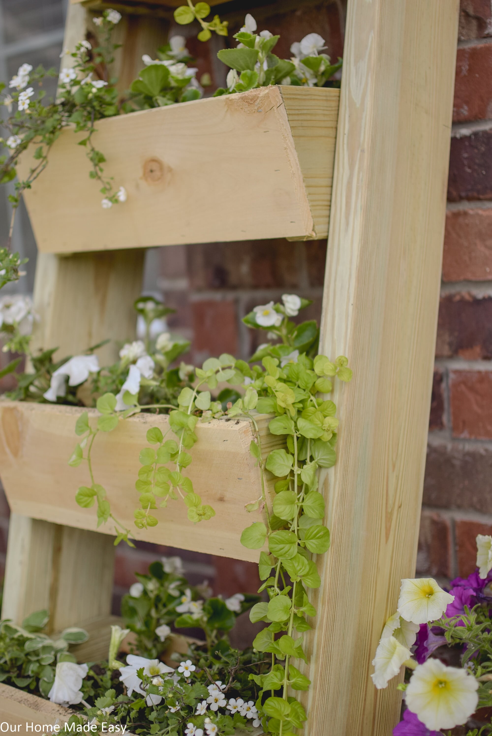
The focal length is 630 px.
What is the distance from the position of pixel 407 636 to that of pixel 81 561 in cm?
57

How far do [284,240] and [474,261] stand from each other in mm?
334

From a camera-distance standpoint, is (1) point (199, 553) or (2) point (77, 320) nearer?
(2) point (77, 320)

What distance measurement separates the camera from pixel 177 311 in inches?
58.1

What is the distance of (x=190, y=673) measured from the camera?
0.78 m

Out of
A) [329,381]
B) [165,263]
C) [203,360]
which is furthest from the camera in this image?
[165,263]

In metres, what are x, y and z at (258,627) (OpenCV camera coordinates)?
(0.02, 0.45, 1.10)

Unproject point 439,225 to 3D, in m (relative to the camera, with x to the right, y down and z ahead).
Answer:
(0.25, -0.18, 0.81)

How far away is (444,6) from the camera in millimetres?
786

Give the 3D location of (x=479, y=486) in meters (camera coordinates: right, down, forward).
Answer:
(0.33, 0.17, 0.90)

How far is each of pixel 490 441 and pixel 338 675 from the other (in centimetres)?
39

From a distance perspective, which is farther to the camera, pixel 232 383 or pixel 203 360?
pixel 203 360

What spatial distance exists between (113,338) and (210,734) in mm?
634

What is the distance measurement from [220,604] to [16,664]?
297 millimetres

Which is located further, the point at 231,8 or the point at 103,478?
the point at 231,8

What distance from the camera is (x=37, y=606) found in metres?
0.99

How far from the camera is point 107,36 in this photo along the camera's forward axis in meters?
0.94

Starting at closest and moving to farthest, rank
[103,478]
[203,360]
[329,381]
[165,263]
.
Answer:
[329,381], [103,478], [203,360], [165,263]

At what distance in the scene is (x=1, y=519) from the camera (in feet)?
5.62

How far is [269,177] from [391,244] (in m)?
0.16

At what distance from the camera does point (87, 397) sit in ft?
3.21

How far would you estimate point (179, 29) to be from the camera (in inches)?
43.8

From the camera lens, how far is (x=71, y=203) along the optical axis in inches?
36.0
